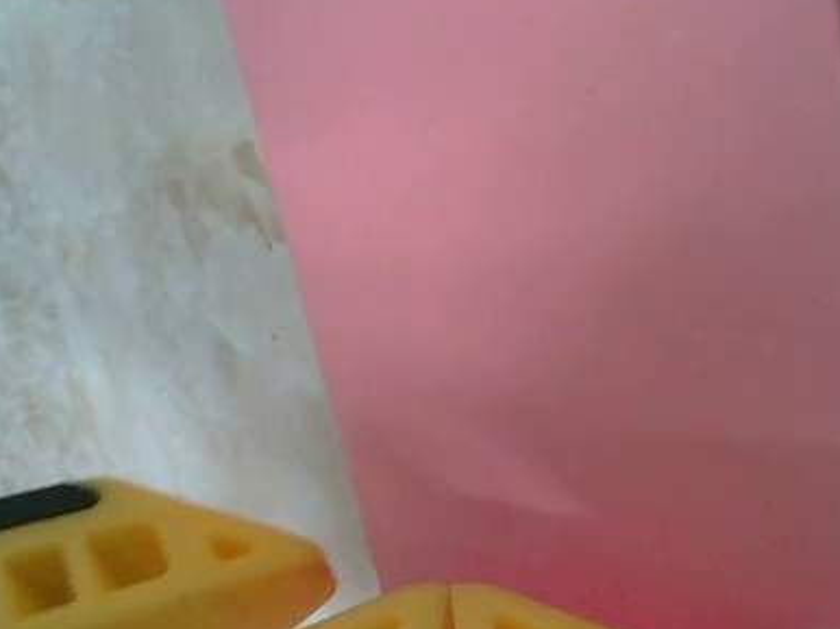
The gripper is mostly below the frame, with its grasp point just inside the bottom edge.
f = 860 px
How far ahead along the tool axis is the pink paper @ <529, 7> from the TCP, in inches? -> about 1.5 inches
